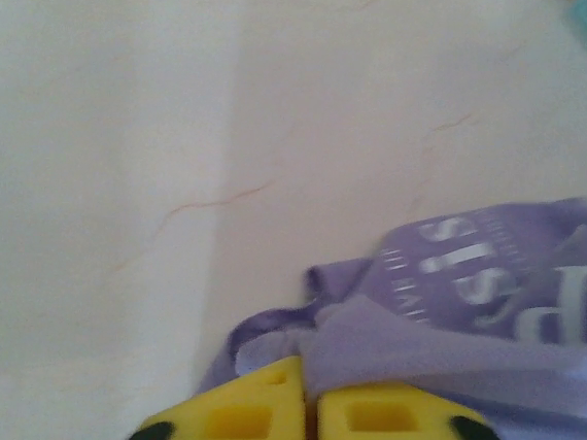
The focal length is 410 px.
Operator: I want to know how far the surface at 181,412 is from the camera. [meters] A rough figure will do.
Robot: Roughly 0.07 meters.
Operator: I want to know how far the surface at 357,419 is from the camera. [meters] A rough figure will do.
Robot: Roughly 0.07 meters.
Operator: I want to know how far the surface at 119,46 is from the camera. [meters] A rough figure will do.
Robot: Roughly 0.33 meters.
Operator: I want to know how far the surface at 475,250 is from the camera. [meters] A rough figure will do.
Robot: Roughly 0.27 meters.
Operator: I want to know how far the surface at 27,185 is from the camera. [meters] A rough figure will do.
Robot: Roughly 0.26 meters.
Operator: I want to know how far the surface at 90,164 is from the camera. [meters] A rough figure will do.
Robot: Roughly 0.28 meters.
